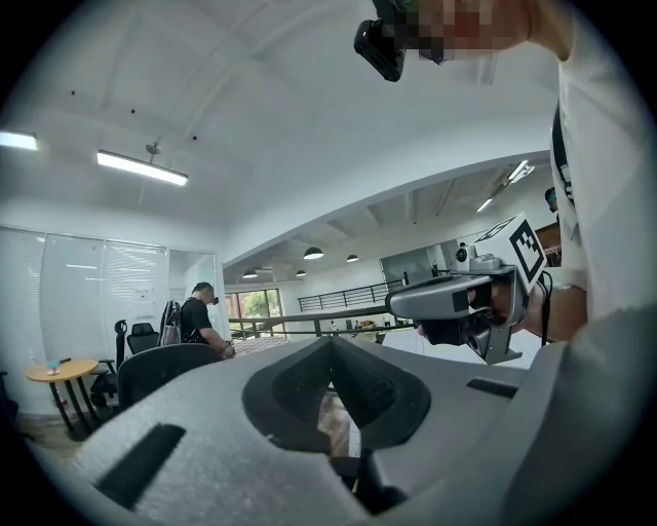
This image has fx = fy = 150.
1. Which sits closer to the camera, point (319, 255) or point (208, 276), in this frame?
point (208, 276)
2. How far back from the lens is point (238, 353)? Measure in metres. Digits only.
1.34
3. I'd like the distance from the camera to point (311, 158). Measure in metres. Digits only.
1.97
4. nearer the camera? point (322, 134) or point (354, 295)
point (322, 134)
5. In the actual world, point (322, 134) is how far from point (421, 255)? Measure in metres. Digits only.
6.32
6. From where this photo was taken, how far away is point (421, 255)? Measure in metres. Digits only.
6.30
